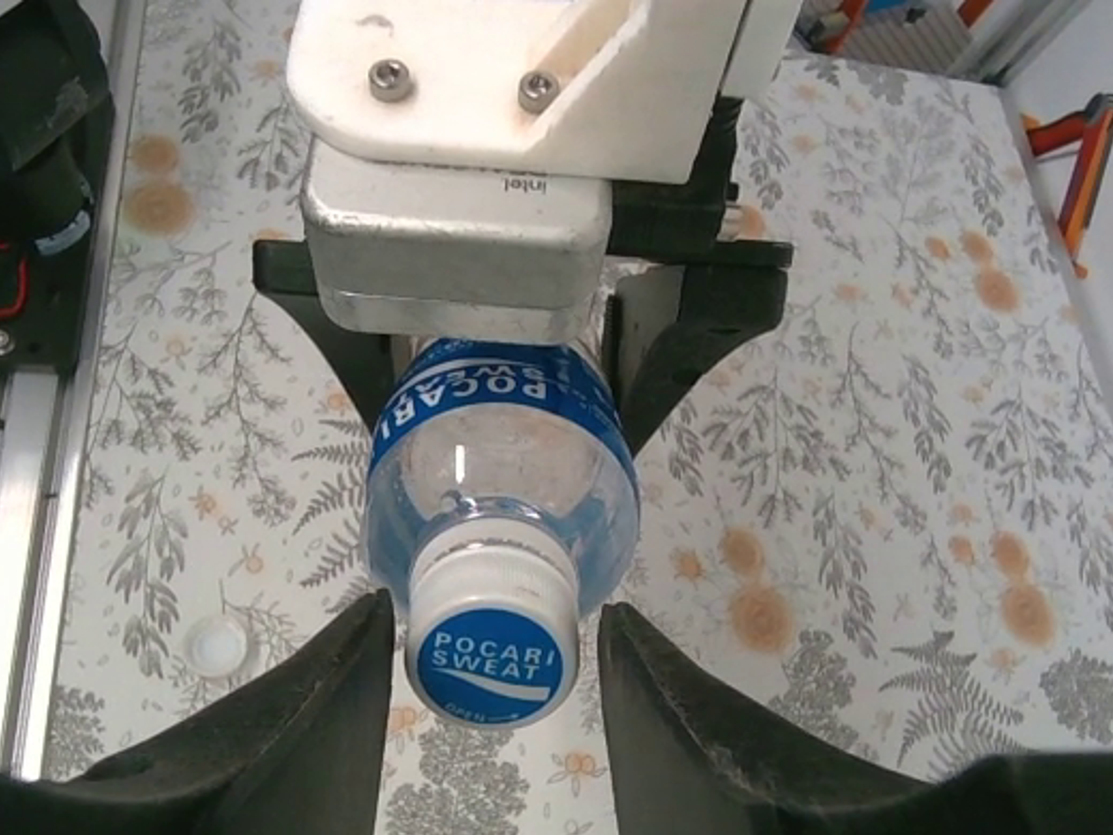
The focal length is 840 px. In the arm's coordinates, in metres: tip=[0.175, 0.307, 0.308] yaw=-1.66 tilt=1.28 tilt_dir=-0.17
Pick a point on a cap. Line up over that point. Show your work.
Cap: at (491, 611)
Going straight down, the gripper lands at: (495, 618)
Offset right in the picture ≈ -0.004 m
Offset up in the picture ≈ -0.002 m
Picture right, in the arm's axes = (cos(yaw), sin(yaw)) = (cos(-1.66), sin(-1.66)) = (-0.089, -0.996)
Picture up, in the arm's axes = (-sin(yaw), cos(yaw)) = (0.996, -0.089)
Move = offset right × picture right + offset up × picture up = -0.004 × (-0.089, -0.996) + (-0.002) × (0.996, -0.089) = (-0.002, 0.004) m
Goal = tip + move = (0.175, 0.307) + (-0.002, 0.004) = (0.173, 0.311) m
Distance to move = √((-0.002)² + 0.004²) = 0.004 m
Already lined up (within 0.02 m)? 0.004 < 0.02, so yes
